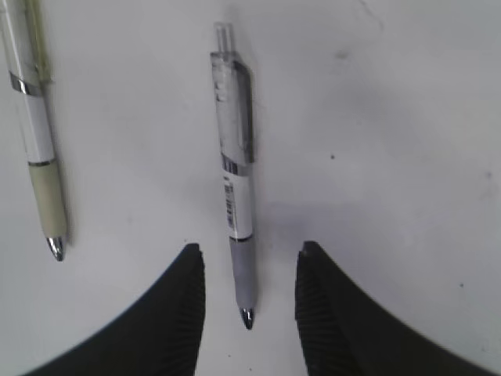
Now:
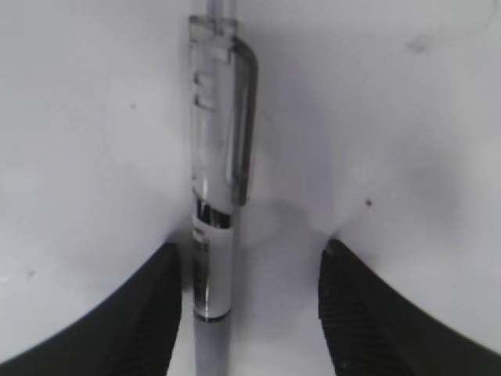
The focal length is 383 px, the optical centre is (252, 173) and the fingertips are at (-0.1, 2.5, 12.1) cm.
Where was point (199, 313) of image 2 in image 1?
[231, 236]
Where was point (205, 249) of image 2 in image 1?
[231, 190]
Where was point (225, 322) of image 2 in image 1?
[249, 244]
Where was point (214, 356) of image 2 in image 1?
[245, 269]
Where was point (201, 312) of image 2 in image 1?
[233, 235]
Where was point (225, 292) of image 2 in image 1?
[246, 221]
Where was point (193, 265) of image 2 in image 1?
[226, 203]
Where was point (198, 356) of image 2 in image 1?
[234, 270]
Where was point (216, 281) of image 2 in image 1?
[239, 212]
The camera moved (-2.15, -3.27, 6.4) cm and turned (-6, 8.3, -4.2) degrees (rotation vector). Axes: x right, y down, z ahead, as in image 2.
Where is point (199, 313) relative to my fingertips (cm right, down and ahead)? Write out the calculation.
Match in image 1: (231, 236)
Lens distortion: small
Corrected for the turn = (231, 236) rotated by (6, -8.3, 4.2) degrees = (172, 192)
Shift in y = 192 − 313 = -121 px
Pixels from centre = 192 − 173 = 19 px
Depth = (focal length × move down − pixels from centre × move ahead) ÷ shift = (383 × (-3.27) − 19 × 6.4) ÷ (-121) = (-1252.41 − 121.6) ÷ (-121) = -1374.01 ÷ (-121) = 11.4 cm
Right of the camera = (x − centre x) × depth ÷ focal length = (199 − 252) × 11.4 ÷ 383 = -1.6 cm
Down from the camera = (y − centre y) × depth ÷ focal length = (313 − 173) × 11.4 ÷ 383 = 4.2 cm
Offset = (right, down, depth) − fingertips = (-1.6, 4.2, 11.4) − (-0.1, 2.5, 12.1) = (-1.5, 1.7, -0.7) cm
Between the fingers? maybe
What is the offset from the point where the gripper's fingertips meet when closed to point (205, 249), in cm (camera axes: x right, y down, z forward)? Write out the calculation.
Match in image 1: (231, 190)
Lens distortion: small
Corrected for the turn = (231, 190) rotated by (6, -8.3, 4.2) degrees = (175, 146)
Shift in y = 146 − 249 = -103 px
Pixels from centre = 146 − 173 = -27 px
Depth = (focal length × move down − pixels from centre × move ahead) ÷ shift = (383 × (-3.27) − (-27) × 6.4) ÷ (-103) = (-1252.41 − (-172.8)) ÷ (-103) = -1079.61 ÷ (-103) = 10.5 cm
Right of the camera = (x − centre x) × depth ÷ focal length = (205 − 252) × 10.5 ÷ 383 = -1.3 cm
Down from the camera = (y − centre y) × depth ÷ focal length = (249 − 173) × 10.5 ÷ 383 = 2.1 cm
Offset = (right, down, depth) − fingertips = (-1.3, 2.1, 10.5) − (-0.1, 2.5, 12.1) = (-1.2, -0.4, -1.6) cm
Between the fingers? maybe
